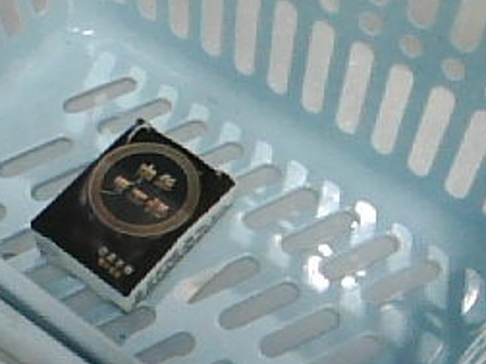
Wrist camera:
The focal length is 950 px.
- Work out how far the tissue is from the camera's viewpoint.
1: 25 cm 2: 41 cm
- 2
- Before I do anything, I need to know how wide the tissue is.
1: 8 cm 2: 2 cm 3: 4 cm
- 1
